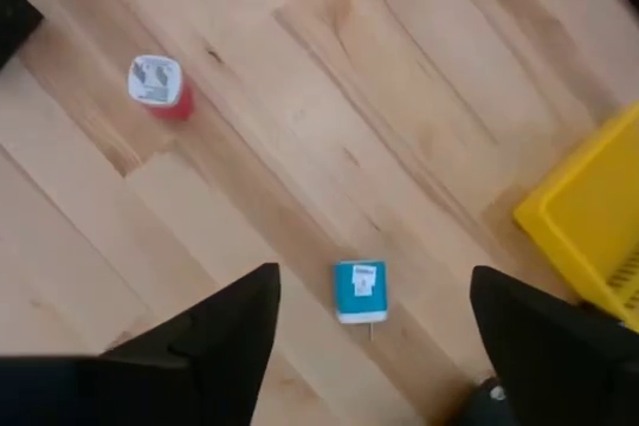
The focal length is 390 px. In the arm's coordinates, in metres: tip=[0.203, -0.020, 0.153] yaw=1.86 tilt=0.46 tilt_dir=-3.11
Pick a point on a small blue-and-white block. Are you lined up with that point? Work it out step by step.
Small blue-and-white block: pixel (360, 294)
Going straight down, the gripper lands at: (326, 260)
Error right in the image ≈ 0.019 m
Error up in the image ≈ -0.020 m
Image right, in the arm's axes = (cos(yaw), sin(yaw)) = (cos(1.86), sin(1.86)) = (-0.285, 0.958)
Image up, in the arm's axes = (-sin(yaw), cos(yaw)) = (-0.958, -0.285)
Move = error right * image right + error up * image up = 0.019 * (-0.285, 0.958) + (-0.020) * (-0.958, -0.285) = (0.014, 0.024) m
Goal = tip + move = (0.203, -0.020) + (0.014, 0.024) = (0.217, 0.004) m
Length of the move = sqrt(0.014^2 + 0.024^2) = 0.028 m
Lined up (within 0.02 m)? 0.028 >= 0.02, so no
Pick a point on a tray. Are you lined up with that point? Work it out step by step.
Tray: pixel (625, 225)
Going straight down, the gripper lands at: (326, 260)
Error right in the image ≈ 0.246 m
Error up in the image ≈ 0.029 m
Image right, in the arm's axes = (cos(yaw), sin(yaw)) = (cos(1.86), sin(1.86)) = (-0.285, 0.958)
Image up, in the arm's axes = (-sin(yaw), cos(yaw)) = (-0.958, -0.285)
Move = error right * image right + error up * image up = 0.246 * (-0.285, 0.958) + 0.029 * (-0.958, -0.285) = (-0.098, 0.227) m
Goal = tip + move = (0.203, -0.020) + (-0.098, 0.227) = (0.105, 0.207) m
Length of the move = sqrt((-0.098)^2 + 0.227^2) = 0.247 m
Lined up (within 0.02 m)? 0.247 >= 0.02, so no
